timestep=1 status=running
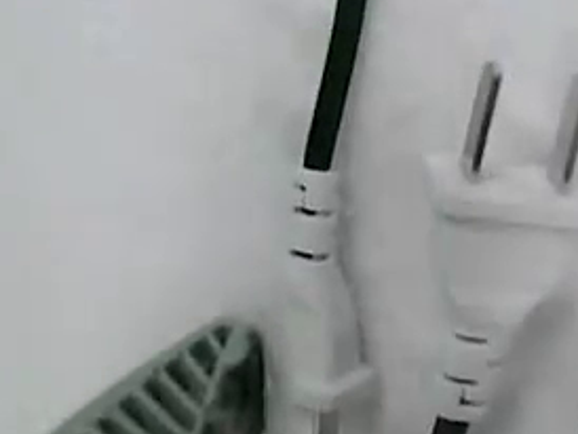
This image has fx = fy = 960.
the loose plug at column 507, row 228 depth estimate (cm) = 12.9
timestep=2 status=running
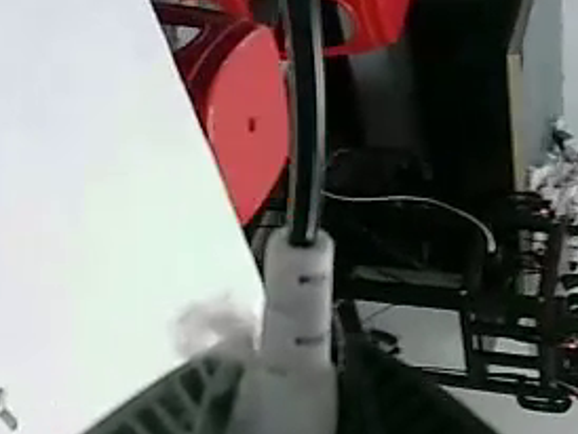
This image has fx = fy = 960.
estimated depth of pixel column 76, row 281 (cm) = 52.5
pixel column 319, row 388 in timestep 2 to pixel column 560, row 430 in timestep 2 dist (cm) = 291.8
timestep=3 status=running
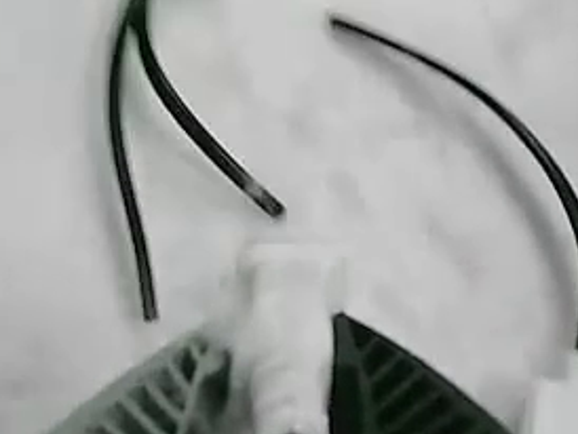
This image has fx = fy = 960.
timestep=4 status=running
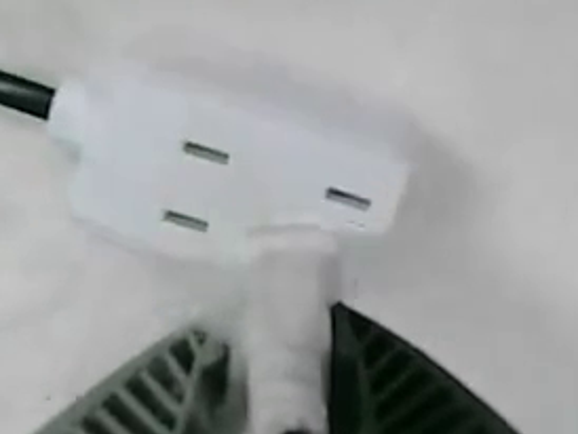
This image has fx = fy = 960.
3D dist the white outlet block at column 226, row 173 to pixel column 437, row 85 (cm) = 3.6
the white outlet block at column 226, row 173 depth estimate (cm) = 15.1
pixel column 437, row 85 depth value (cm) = 15.0
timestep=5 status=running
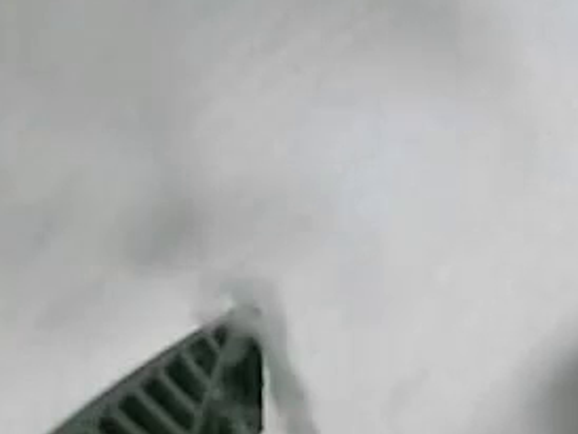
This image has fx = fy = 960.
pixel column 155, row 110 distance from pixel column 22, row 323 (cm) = 3.7
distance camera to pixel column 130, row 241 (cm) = 14.3
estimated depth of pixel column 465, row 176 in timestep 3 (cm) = 24.3
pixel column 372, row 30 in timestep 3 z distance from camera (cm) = 25.1
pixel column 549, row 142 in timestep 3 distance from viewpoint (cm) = 24.1
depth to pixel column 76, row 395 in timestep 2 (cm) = 54.5
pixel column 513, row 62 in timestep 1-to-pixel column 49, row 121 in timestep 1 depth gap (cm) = 5.7
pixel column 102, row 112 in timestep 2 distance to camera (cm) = 52.5
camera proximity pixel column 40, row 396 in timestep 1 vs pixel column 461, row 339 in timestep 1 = pixel column 461, row 339 in timestep 1
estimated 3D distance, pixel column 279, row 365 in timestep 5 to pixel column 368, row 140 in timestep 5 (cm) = 3.8
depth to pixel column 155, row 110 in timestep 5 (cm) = 14.1
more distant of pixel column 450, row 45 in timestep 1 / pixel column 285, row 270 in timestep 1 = pixel column 285, row 270 in timestep 1
